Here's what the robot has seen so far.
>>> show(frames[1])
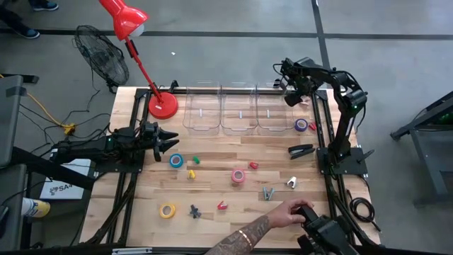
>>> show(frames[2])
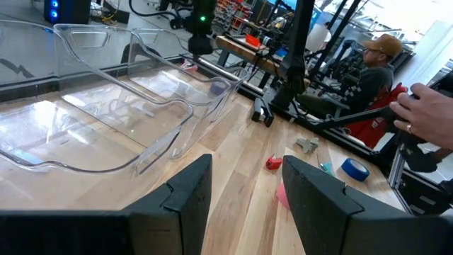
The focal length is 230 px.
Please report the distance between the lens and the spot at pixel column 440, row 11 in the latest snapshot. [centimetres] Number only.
332.9
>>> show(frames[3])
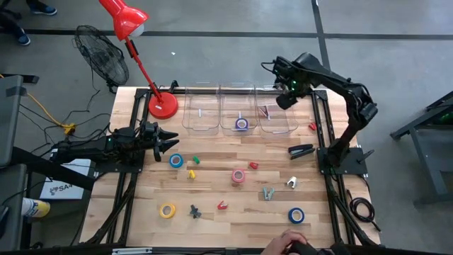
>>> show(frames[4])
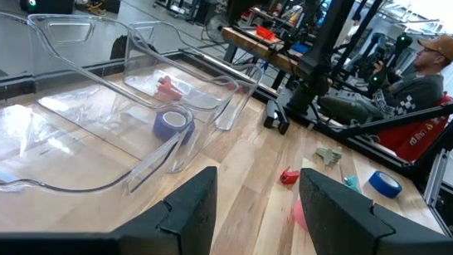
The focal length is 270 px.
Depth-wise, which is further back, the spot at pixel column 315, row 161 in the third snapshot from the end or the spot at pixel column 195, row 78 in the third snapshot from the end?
spot at pixel column 195, row 78 in the third snapshot from the end
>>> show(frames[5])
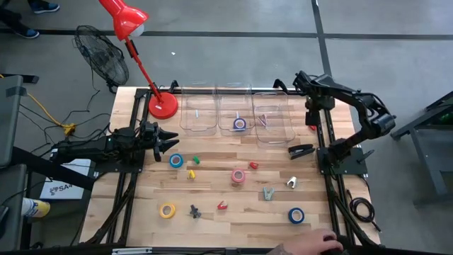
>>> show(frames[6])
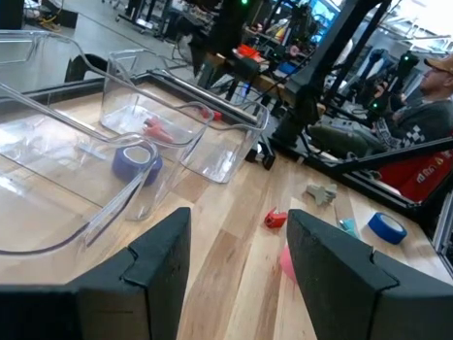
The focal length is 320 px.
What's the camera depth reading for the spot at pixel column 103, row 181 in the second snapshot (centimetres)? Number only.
27.3
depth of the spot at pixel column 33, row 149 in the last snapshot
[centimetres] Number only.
37.0
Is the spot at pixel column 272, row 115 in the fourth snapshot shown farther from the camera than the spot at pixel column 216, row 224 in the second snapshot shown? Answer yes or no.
yes
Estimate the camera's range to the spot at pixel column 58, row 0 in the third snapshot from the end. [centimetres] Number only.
315.1
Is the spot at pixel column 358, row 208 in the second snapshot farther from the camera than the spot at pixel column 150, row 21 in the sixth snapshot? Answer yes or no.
no
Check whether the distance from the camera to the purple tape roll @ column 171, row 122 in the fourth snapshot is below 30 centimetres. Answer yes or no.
no
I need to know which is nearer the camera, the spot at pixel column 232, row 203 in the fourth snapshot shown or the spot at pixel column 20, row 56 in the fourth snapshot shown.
spot at pixel column 232, row 203 in the fourth snapshot shown
